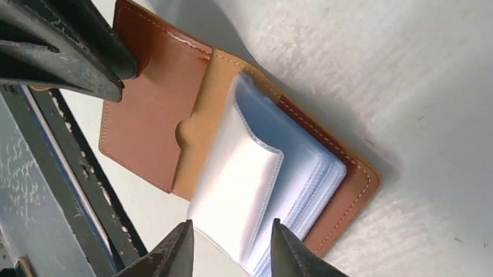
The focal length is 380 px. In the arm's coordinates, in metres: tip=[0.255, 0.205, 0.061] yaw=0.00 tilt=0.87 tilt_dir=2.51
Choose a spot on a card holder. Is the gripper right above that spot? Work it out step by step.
Card holder: at (160, 126)
Spot straight below the gripper: (285, 200)
Gap right in the picture: about -0.090 m
Gap up in the picture: about 0.017 m
Picture right, in the arm's axes = (cos(yaw), sin(yaw)) = (cos(0.00), sin(0.00)) = (1.000, 0.000)
Picture up, in the arm's axes = (-sin(yaw), cos(yaw)) = (0.000, 1.000)
Move = gap right * picture right + gap up * picture up = -0.090 * (1.000, 0.000) + 0.017 * (0.000, 1.000) = (-0.090, 0.017) m
New position = tip + move = (0.255, 0.205) + (-0.090, 0.017) = (0.165, 0.222) m
Distance to move = sqrt((-0.090)^2 + 0.017^2) = 0.092 m
Lined up (within 0.02 m)? 0.092 >= 0.02, so no
